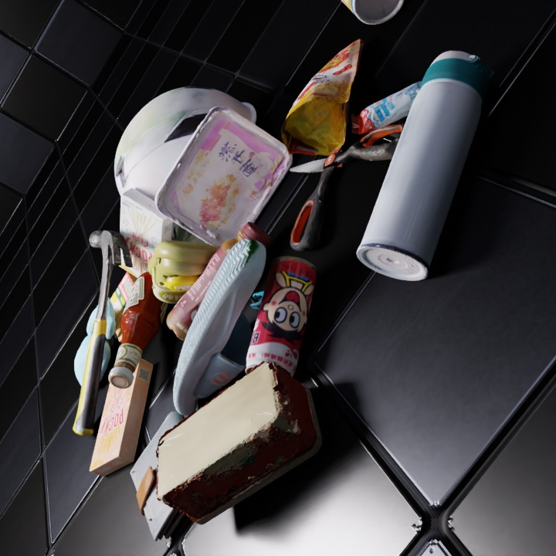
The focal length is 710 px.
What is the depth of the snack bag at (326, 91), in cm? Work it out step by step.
Edge pixels: (345, 47), (326, 156)
Real size: about 14.3 cm
Size in pixels = sqrt((345 - 326)^2 + (156 - 47)^2) = 111 px
Distance from the camera = focal length * real size / size in pixels = 710 * 14.3 / 111 = 91.5 cm
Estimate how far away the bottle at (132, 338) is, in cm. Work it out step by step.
Edge pixels: (150, 274), (117, 388)
Real size: about 17.5 cm
Size in pixels = sqrt((150 - 117)^2 + (388 - 274)^2) = 119 px
Distance from the camera = focal length * real size / size in pixels = 710 * 17.5 / 119 = 104.4 cm
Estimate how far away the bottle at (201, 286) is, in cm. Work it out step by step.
Edge pixels: (260, 227), (169, 329)
Real size: about 17.8 cm
Size in pixels = sqrt((260 - 169)^2 + (329 - 227)^2) = 137 px
Distance from the camera = focal length * real size / size in pixels = 710 * 17.8 / 137 = 92.2 cm
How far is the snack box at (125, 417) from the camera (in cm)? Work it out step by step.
Edge pixels: (140, 359), (116, 470)
Real size: about 16.4 cm
Size in pixels = sqrt((140 - 116)^2 + (470 - 359)^2) = 114 px
Distance from the camera = focal length * real size / size in pixels = 710 * 16.4 / 114 = 102.1 cm
